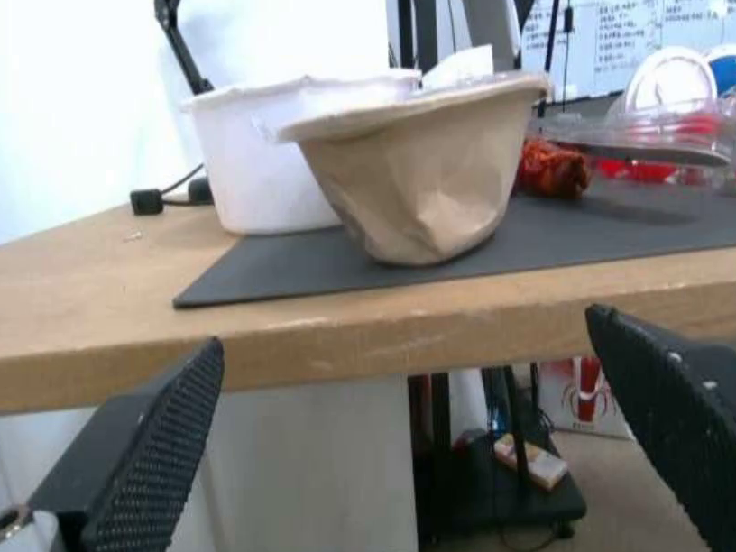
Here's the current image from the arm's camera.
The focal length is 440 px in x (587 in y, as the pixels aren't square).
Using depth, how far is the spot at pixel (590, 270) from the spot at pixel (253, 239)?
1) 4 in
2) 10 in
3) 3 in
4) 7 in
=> 2
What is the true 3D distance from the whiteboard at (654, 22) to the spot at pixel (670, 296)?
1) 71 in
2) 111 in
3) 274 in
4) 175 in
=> 2
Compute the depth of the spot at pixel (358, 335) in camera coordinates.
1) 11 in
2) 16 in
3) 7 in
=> 3
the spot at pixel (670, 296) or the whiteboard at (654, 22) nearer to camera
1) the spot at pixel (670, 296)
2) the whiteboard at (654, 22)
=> 1
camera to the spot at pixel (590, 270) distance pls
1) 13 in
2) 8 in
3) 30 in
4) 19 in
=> 2
